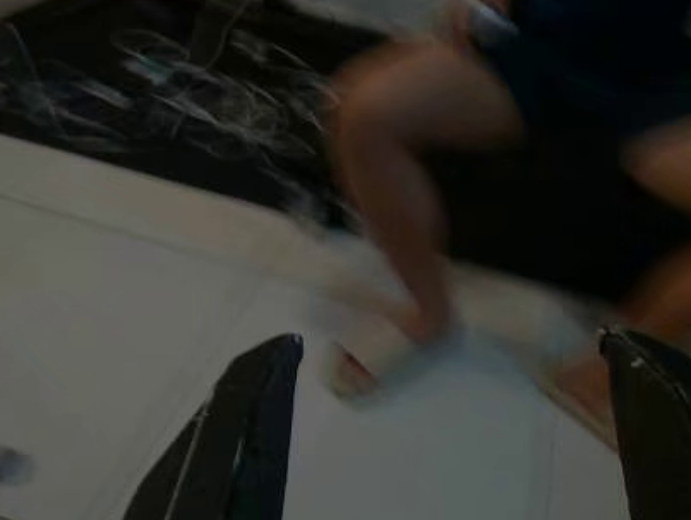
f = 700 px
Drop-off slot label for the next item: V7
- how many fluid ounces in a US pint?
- 16 fluid ounces
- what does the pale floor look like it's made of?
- It looks like smooth tile, going by the flat pale surface and thin seam lines.
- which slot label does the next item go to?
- The next item goes to slot V7.
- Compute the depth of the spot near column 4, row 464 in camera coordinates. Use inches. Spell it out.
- thirty-five inches
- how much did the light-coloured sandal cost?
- I can't tell what the sandal cost from a photo.
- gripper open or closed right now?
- open
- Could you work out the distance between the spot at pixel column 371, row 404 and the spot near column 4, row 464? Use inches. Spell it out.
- nineteen inches
